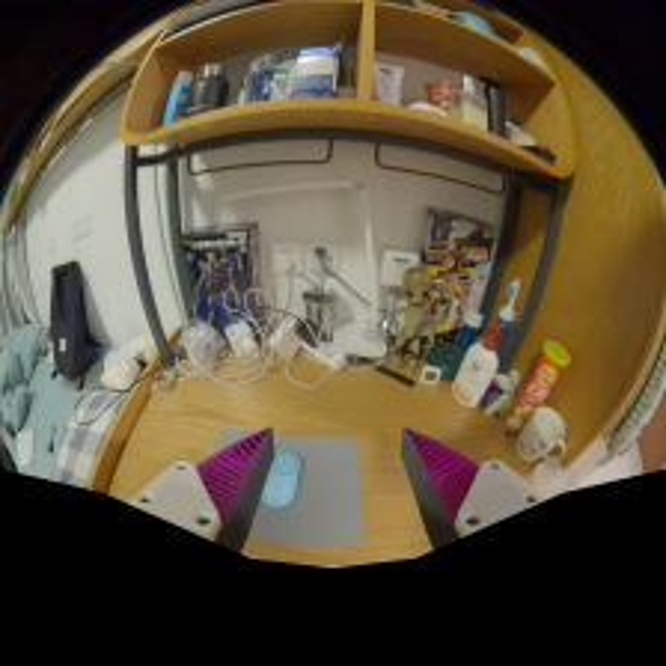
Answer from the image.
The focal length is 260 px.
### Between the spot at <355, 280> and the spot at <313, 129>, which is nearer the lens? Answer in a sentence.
The spot at <313, 129> is the nearer one.

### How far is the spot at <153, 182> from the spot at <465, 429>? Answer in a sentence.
The distance is about 990 millimeters.

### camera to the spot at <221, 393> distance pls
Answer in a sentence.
It's 535 millimeters away.

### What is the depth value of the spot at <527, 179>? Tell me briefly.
Maybe 368 millimeters.

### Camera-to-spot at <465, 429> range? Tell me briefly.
About 473 millimeters from the camera.

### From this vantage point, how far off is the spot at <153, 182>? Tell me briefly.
About 486 millimeters.

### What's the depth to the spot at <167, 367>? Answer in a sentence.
The depth is 557 millimeters.

